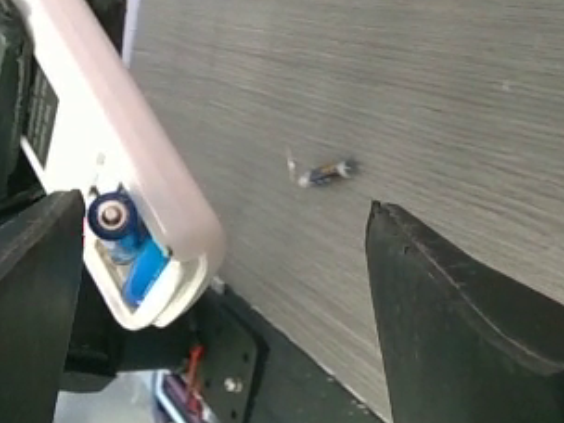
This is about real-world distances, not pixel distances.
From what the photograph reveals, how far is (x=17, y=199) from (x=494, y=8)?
0.220m

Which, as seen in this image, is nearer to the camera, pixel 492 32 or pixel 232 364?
pixel 492 32

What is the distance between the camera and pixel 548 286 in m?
0.298

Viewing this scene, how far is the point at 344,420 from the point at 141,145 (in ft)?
0.932

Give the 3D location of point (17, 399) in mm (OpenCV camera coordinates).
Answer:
(-39, 28, 109)

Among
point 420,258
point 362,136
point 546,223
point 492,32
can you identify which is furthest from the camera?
point 362,136

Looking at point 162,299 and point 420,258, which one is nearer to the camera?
point 420,258

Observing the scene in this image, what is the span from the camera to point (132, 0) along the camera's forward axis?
0.704 meters

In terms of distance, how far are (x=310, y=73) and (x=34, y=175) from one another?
0.247 metres

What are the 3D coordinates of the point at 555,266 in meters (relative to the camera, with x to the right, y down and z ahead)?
(0.107, 0.021, 0.296)

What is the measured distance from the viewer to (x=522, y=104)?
1.013 feet

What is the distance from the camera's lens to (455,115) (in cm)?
34.1

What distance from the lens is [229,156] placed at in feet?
1.712

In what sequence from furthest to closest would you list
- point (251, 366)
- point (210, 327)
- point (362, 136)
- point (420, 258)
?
point (210, 327), point (251, 366), point (362, 136), point (420, 258)

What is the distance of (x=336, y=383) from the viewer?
40.9 centimetres

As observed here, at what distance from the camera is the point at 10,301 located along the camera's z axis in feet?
0.338

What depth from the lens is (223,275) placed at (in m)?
0.523

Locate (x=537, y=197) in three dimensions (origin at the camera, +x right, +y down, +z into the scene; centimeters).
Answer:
(10.3, -0.6, 30.3)

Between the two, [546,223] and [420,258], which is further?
[546,223]

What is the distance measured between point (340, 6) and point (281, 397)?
0.773 feet

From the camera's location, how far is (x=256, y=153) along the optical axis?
489mm

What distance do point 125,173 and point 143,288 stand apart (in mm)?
33

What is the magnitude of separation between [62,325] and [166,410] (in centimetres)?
47.4
